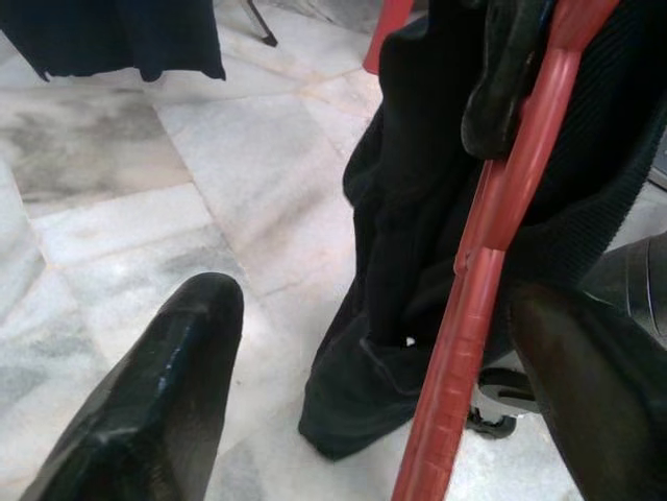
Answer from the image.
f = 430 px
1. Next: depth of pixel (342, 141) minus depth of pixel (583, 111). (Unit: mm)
About 905 millimeters.
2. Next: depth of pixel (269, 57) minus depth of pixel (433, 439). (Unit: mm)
About 987 millimeters.
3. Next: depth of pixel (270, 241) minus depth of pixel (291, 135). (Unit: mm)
About -132 millimeters.
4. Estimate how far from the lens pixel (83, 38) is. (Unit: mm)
It's 831 millimeters away.
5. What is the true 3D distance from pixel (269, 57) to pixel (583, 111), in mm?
Around 1129 millimeters.
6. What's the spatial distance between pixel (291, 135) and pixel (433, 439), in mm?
My estimate is 949 millimeters.
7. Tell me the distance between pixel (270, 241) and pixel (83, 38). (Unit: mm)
Roughly 545 millimeters in a straight line.
